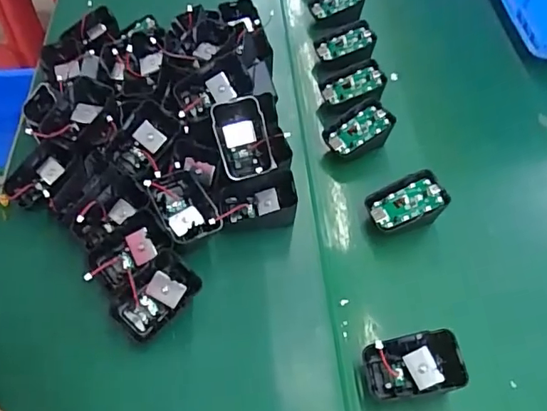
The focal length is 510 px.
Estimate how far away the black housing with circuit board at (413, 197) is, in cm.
47.1
